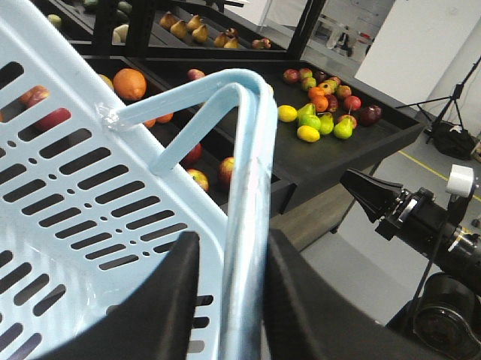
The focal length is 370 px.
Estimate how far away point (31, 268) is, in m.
0.304
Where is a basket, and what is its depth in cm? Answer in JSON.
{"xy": [98, 200], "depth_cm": 28.9}
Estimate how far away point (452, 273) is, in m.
0.443
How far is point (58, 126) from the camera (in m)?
0.243
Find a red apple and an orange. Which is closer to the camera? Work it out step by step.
Red apple: at (226, 166), depth ≈ 86.5 cm
Orange: at (129, 82), depth ≈ 107.6 cm
Compare the depths: 86.5 < 107.6
Closer to the camera: red apple
